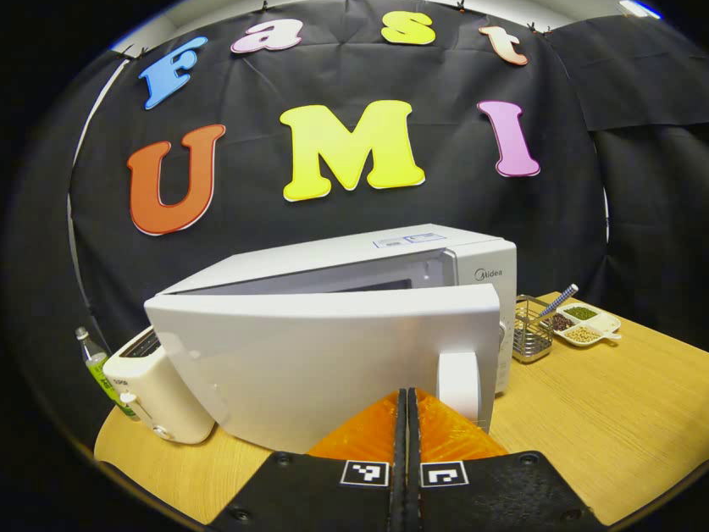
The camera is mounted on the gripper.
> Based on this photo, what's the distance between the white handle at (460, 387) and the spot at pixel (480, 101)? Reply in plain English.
The estimated distance from the spot at pixel (480, 101) to the white handle at (460, 387) is 854 millimeters.
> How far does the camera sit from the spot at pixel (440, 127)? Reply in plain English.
The spot at pixel (440, 127) is at a depth of 618 millimeters.
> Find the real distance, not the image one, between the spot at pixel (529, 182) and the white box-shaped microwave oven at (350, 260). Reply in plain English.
The estimated distance from the white box-shaped microwave oven at (350, 260) to the spot at pixel (529, 182) is 686 millimeters.
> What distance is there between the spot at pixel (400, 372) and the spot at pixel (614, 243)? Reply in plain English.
The distance of the spot at pixel (400, 372) from the spot at pixel (614, 243) is about 977 millimeters.
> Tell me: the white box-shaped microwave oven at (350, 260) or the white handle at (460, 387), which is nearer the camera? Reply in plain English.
Of the white box-shaped microwave oven at (350, 260) and the white handle at (460, 387), the lower depth value goes to the white handle.
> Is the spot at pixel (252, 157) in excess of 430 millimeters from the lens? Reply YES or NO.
YES.
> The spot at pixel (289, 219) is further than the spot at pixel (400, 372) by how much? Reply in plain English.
From the viewpoint, the spot at pixel (289, 219) is farther than the spot at pixel (400, 372) by approximately 474 millimeters.
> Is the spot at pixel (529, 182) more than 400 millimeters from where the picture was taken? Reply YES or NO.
YES.
